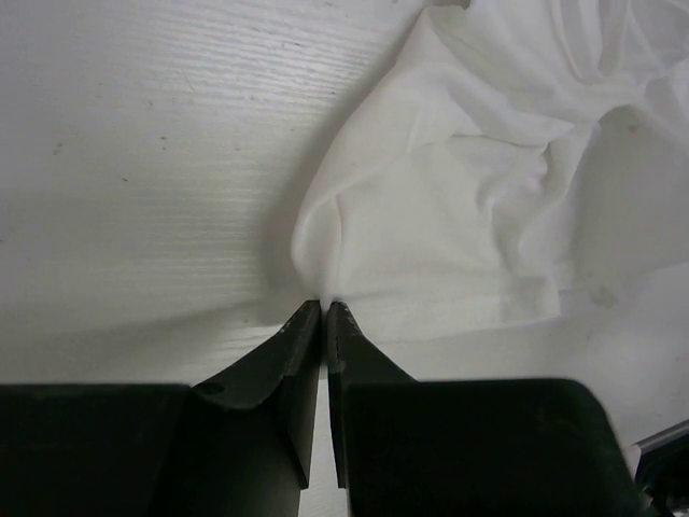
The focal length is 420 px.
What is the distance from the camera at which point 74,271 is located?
0.437 feet

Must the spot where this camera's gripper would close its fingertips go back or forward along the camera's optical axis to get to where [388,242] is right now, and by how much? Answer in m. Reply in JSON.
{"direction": "forward", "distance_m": 0.022}

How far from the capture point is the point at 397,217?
17.2 cm

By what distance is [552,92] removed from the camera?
194 millimetres

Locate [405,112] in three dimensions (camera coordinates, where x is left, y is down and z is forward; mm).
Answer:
(-27, -59, 162)

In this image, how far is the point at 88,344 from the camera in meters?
0.140

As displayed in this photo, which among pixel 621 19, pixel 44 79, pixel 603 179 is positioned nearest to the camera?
pixel 44 79

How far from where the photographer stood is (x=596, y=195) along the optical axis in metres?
0.244

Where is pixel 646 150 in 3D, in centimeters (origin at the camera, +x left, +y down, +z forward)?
(-18.9, -7.0, 25.3)

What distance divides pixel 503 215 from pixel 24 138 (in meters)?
0.191

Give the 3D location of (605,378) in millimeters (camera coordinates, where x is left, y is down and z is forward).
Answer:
(-202, 86, 313)

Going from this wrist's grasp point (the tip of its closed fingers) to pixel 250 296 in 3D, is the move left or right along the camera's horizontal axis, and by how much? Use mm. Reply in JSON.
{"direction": "left", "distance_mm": 29}

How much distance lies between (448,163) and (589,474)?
166 millimetres

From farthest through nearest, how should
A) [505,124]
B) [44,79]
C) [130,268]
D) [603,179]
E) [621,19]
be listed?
[603,179], [621,19], [505,124], [130,268], [44,79]

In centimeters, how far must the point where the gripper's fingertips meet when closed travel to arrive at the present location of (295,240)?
2.8

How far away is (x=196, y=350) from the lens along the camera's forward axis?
158 mm

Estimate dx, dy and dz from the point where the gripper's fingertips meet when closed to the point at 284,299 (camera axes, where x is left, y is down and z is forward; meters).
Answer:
(0.016, -0.002, 0.021)

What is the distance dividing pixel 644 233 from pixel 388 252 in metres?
0.212

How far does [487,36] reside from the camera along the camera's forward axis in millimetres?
171

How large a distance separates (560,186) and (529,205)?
0.022 m

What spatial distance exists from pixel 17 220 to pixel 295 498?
0.112m

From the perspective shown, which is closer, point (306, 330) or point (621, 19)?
point (306, 330)

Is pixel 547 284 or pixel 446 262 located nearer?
pixel 446 262

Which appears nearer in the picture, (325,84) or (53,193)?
(53,193)

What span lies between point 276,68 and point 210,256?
0.232ft

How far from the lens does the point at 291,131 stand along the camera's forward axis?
0.155m

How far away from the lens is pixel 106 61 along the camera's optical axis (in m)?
0.124
